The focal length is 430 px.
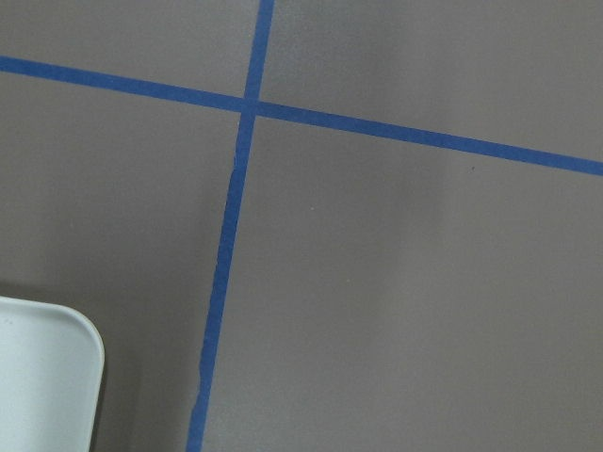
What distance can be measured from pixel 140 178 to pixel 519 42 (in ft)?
0.946

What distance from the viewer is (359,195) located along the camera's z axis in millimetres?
305

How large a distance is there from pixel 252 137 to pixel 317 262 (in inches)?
3.85

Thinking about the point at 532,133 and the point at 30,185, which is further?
the point at 532,133

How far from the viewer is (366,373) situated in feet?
0.992

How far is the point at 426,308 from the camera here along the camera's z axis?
307 mm

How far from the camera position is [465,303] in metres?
0.310

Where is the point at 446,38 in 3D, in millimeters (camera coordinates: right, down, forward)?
(104, -135, 314)

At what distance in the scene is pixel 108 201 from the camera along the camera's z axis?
0.950ft

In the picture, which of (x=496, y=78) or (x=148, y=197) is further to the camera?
(x=496, y=78)

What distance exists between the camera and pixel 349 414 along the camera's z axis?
11.83 inches

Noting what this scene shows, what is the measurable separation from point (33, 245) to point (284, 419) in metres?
0.203

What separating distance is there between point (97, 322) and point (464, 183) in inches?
10.64

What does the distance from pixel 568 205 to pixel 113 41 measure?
0.342 metres

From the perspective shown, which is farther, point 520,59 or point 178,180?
point 520,59

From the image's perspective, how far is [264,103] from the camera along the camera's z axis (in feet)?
0.986

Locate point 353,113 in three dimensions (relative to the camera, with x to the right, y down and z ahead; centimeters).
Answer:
(3.7, -7.8, 30.6)

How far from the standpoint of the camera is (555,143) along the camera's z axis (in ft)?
1.047

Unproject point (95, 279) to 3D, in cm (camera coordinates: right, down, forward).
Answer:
(-13.6, 3.6, 28.7)

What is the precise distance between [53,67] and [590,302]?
1.353ft

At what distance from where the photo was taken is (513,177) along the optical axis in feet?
1.035
